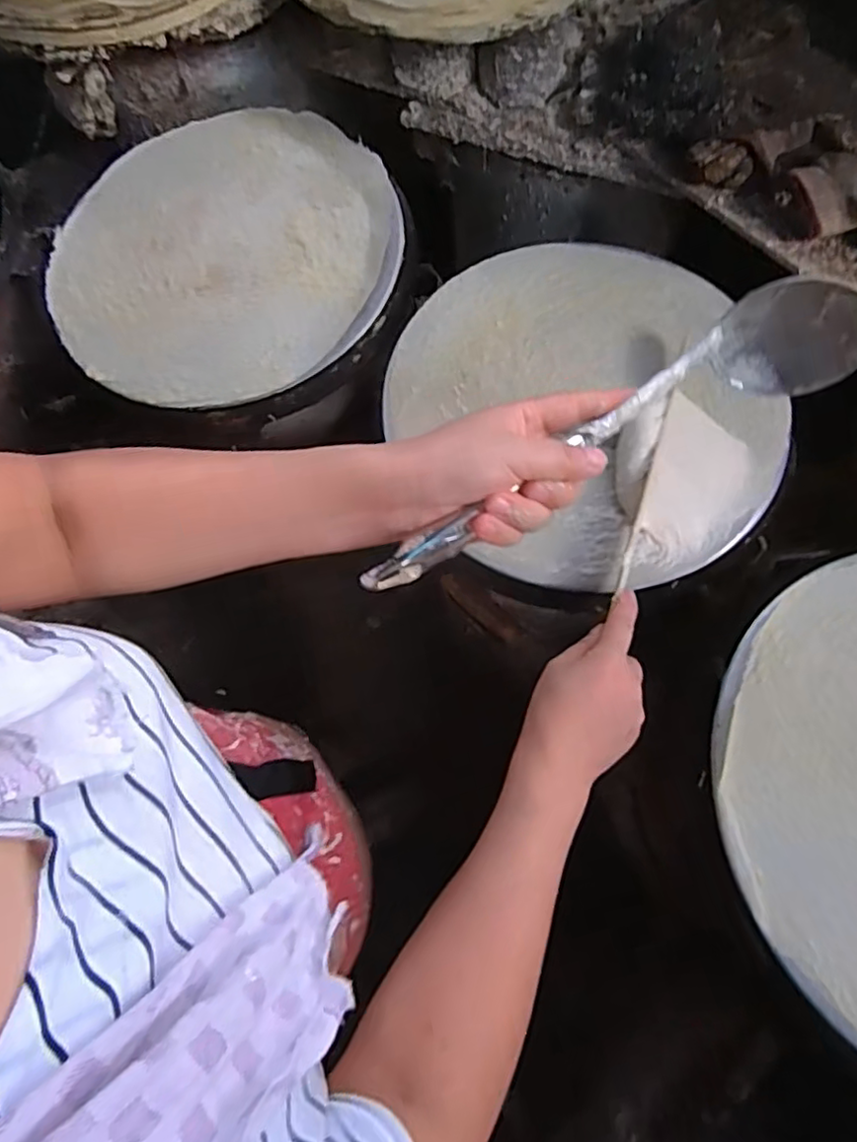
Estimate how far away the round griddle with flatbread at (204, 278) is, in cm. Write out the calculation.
Edges: (46, 266), (402, 266)
Actual size ≈ 36.8 cm
Size in the image = 402 - 46 = 356 px
Focal length ≈ 630 px
Distance from the camera = focal length × actual size / size in the image = 630 × 36.8 / 356 = 65.1 cm
